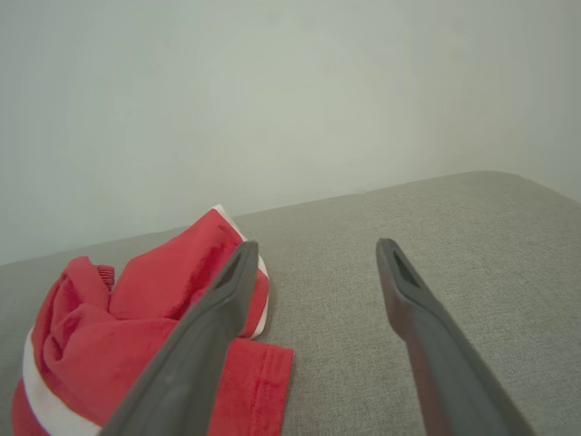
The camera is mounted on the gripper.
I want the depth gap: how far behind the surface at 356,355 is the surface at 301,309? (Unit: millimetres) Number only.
50
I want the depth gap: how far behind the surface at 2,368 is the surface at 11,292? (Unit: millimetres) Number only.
138
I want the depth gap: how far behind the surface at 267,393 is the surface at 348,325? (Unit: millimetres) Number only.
41
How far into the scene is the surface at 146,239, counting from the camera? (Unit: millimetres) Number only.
482
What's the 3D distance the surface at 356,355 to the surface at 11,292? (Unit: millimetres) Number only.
463
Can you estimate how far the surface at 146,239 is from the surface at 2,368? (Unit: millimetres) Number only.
234
